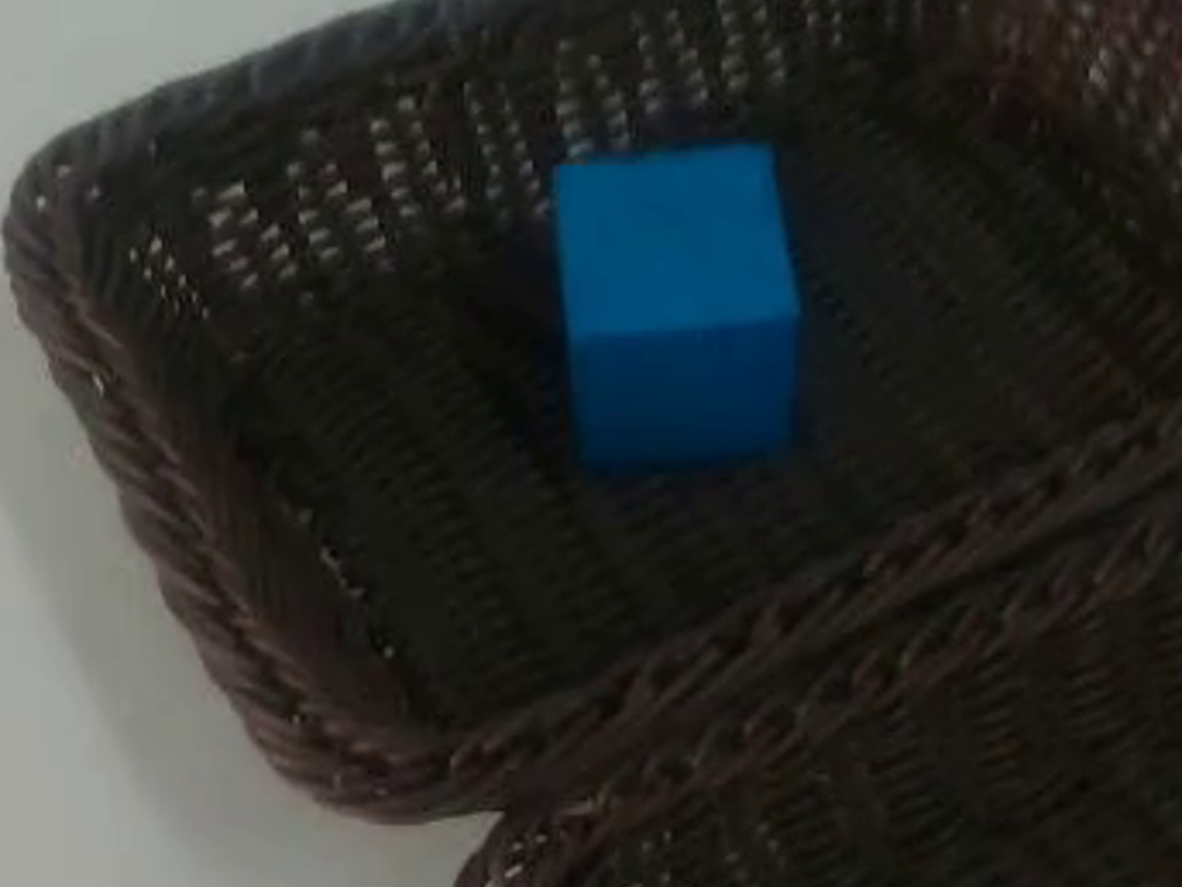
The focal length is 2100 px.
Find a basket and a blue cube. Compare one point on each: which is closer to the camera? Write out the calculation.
Basket: pixel (1114, 218), depth ~ 53.7 cm
Blue cube: pixel (678, 287), depth ~ 45.1 cm
Depths: 45.1 < 53.7
Answer: blue cube
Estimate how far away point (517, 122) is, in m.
0.512
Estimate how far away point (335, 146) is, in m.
0.492
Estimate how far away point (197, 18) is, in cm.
58.3
